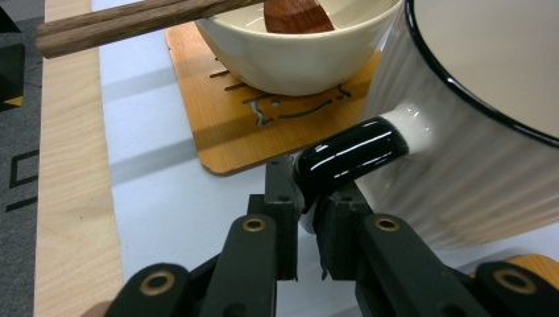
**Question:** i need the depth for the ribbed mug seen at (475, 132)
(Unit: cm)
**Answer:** Close to 6.9 centimetres.

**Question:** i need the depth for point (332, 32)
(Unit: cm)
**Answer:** Close to 11.4 centimetres.

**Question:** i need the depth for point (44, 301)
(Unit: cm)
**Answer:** Close to 15.2 centimetres.

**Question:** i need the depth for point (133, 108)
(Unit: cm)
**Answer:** Close to 18.8 centimetres.

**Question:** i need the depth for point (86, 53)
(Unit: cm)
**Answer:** Close to 24.3 centimetres.

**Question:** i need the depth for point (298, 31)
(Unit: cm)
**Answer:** Close to 16.8 centimetres.

